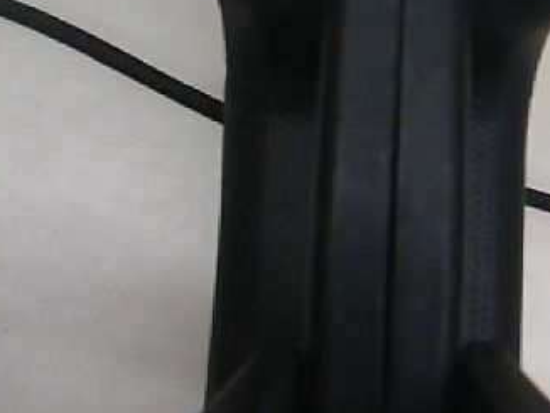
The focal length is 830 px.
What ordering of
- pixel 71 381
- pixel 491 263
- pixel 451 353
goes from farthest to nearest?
pixel 71 381
pixel 491 263
pixel 451 353

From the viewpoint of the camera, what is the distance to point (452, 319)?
0.360 feet

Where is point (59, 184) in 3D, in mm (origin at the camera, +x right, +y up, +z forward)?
(-81, 8, 326)

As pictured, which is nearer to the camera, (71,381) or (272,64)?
(272,64)

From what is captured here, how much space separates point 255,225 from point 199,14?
20.4cm

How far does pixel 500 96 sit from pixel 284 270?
0.049 metres

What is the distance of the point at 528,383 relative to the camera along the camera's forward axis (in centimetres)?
10.0

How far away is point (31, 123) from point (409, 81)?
241 millimetres

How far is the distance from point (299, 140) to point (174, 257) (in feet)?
0.603

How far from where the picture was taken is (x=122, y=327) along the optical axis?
1.056ft

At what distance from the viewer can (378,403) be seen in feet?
0.358

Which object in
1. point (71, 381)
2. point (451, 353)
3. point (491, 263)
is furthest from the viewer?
point (71, 381)

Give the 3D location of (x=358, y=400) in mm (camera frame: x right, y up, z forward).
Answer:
(11, -26, 109)

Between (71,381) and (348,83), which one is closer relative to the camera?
(348,83)

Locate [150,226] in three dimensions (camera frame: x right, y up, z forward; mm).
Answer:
(-47, -8, 327)

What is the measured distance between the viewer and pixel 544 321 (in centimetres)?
33.1

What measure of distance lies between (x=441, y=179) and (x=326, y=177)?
0.016m

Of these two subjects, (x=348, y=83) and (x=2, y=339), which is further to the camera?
(x=2, y=339)

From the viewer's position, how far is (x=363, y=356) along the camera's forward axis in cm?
11.0

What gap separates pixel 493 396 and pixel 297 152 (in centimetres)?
6.7

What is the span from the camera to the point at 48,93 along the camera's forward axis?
1.081 ft

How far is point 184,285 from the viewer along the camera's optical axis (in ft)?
1.066

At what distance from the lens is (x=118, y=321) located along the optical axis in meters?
0.322
